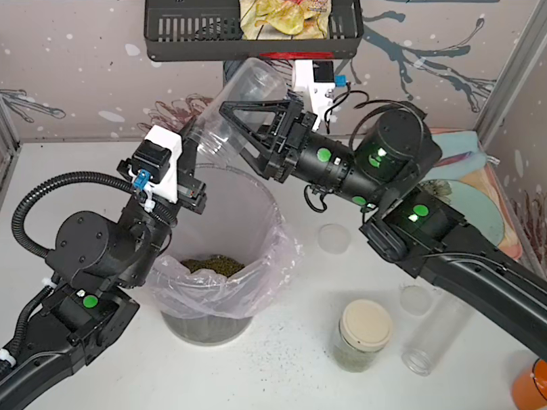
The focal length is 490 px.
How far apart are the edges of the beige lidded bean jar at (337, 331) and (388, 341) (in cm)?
7.9
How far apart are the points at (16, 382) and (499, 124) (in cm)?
120.5
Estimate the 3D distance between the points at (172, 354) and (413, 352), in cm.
42.9
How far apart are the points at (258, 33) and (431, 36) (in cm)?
43.9
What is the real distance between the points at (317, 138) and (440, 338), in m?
0.561
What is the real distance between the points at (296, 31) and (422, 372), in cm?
64.2
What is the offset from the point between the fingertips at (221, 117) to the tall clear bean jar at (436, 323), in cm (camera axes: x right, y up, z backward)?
40.3, -34.2, -33.7
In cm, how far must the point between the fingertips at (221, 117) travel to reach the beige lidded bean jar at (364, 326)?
42.2
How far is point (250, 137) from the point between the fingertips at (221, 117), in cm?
6.8
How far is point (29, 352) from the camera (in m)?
0.476
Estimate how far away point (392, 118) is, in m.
0.494
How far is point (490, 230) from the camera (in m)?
1.034
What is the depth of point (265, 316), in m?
0.932
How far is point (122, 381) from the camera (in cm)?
86.2
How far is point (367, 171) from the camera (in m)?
0.514
